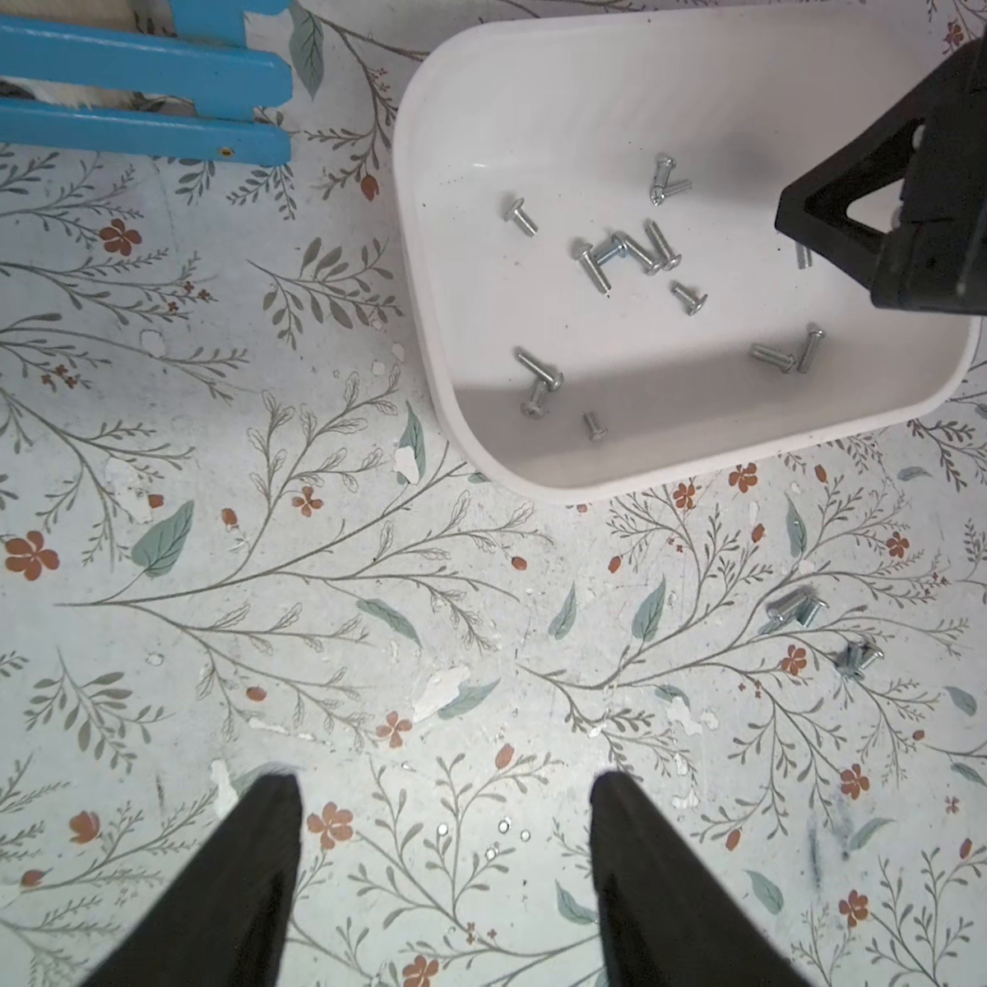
**Question:** Camera view: the small silver screw at (813,331) left or right of the gripper?
**Answer:** right

**Question:** What depth would a depth sensor at the camera report for the small silver screw at (813,331)?
**Answer:** 297mm

